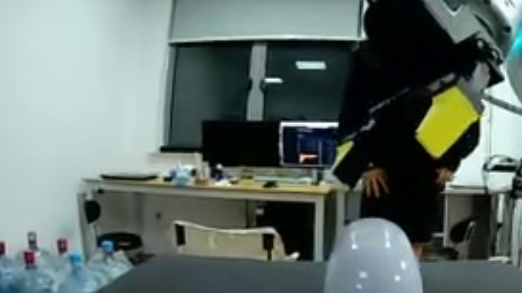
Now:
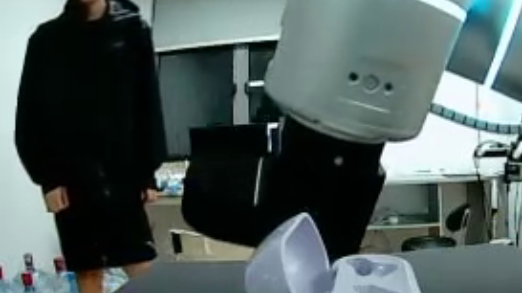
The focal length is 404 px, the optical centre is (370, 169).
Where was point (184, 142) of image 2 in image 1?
[196, 134]
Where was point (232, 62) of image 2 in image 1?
[249, 57]
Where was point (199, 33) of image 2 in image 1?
[219, 27]
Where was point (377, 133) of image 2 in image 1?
moved
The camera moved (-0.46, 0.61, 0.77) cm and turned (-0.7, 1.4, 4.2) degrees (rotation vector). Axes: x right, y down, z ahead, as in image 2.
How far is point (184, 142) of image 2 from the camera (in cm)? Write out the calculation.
In image 1: (196, 134)
Lens distortion: too large to triangulate
Depth by eye ≈ 306.6 cm
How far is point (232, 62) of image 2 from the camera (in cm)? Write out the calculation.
In image 1: (249, 57)
Lens distortion: too large to triangulate
Depth by eye ≈ 308.6 cm
